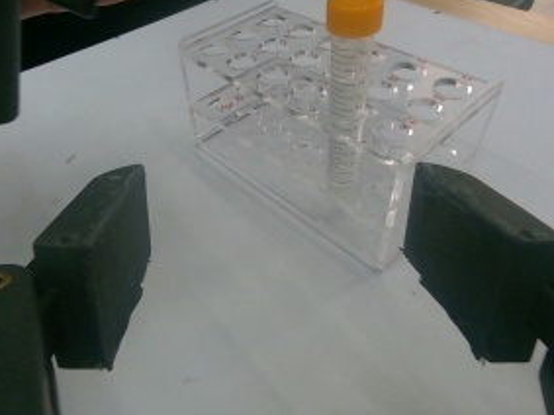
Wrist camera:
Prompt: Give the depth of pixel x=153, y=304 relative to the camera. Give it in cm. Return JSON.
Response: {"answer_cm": 21.0}

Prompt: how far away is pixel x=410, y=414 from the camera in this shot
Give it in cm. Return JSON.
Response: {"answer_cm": 17.5}

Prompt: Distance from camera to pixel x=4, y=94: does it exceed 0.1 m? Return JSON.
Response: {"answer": true}

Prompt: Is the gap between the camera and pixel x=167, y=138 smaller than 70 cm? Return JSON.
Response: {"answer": true}

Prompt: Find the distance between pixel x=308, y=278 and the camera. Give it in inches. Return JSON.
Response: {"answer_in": 8.6}

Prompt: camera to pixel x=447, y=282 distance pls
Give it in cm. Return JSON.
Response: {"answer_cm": 9.3}

